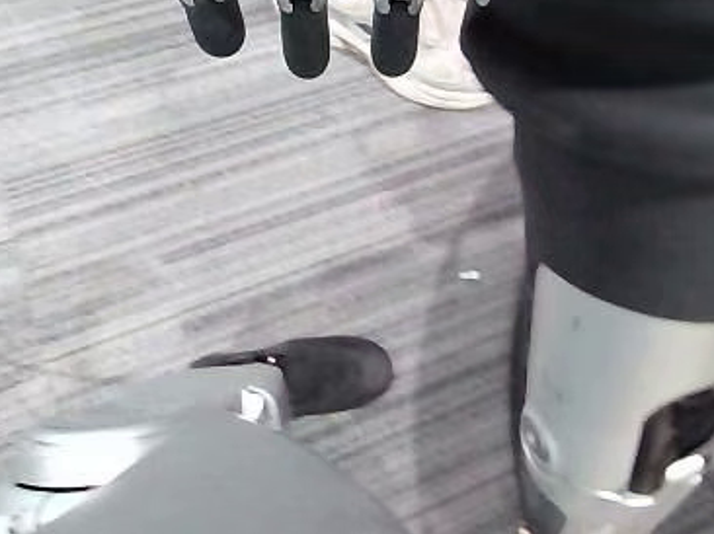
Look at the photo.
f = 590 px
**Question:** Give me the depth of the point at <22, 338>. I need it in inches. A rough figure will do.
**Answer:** The depth is 20 inches.

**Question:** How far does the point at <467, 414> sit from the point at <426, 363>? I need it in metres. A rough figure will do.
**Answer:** Straight line: 0.06 metres.

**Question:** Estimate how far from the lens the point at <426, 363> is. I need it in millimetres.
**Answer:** Roughly 544 millimetres.

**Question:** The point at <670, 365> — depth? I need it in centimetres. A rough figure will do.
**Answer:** The point at <670, 365> sits about 9 centimetres away.

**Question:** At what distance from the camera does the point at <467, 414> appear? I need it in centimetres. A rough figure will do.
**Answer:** Around 54 centimetres.

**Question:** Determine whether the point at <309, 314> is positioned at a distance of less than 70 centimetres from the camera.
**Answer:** Yes.

